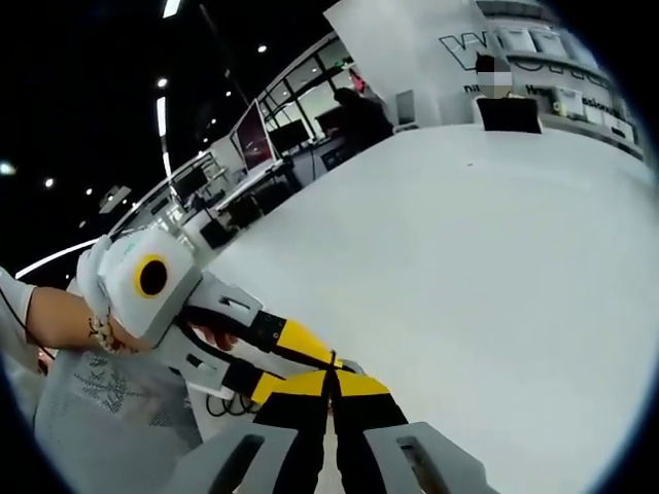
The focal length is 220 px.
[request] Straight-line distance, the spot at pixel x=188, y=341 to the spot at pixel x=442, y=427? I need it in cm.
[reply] 17.6
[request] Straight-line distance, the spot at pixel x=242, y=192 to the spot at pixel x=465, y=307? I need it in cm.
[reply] 64.6
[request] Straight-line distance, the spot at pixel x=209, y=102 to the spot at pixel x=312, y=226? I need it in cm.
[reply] 432.6
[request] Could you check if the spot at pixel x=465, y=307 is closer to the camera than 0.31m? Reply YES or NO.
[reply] YES
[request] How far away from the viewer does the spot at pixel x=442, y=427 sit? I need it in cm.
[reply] 9.2
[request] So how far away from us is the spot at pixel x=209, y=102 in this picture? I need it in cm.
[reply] 270.7
